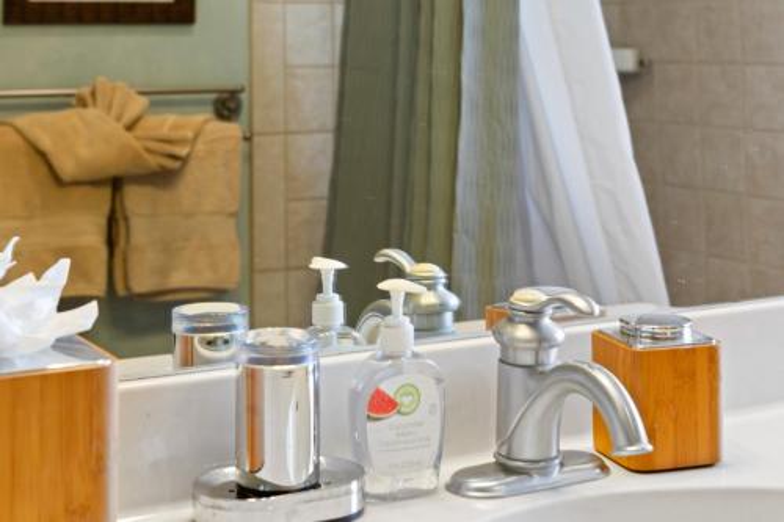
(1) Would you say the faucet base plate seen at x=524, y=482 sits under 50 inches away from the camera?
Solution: Nope.
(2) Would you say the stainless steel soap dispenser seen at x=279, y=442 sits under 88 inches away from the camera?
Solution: Yep.
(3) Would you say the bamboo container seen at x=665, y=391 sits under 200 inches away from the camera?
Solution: Yep.
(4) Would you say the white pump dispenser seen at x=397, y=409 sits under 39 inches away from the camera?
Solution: Nope.
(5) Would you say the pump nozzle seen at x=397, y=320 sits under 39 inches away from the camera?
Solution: Nope.
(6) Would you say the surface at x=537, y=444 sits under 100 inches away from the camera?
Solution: Yep.
